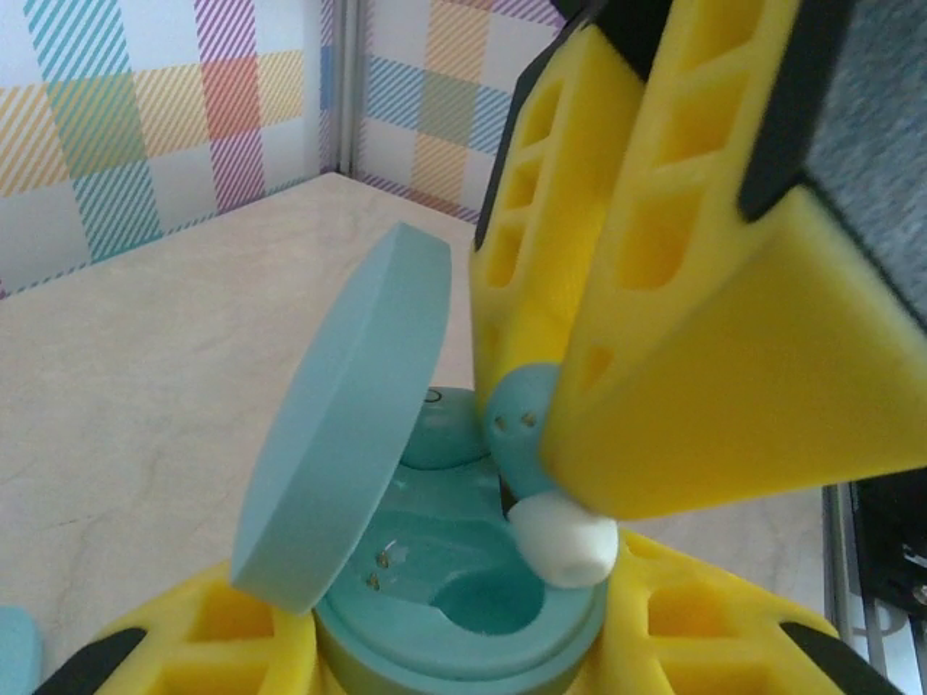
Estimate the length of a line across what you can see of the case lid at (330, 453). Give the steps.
Physical span ≈ 4.5 cm
Edge pixels: (265, 599), (428, 236)
Span in pixels = √((428 − 265)² + (599 − 236)²) = 398 px
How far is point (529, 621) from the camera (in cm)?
6.9
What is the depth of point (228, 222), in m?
0.693
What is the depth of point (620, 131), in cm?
8.3
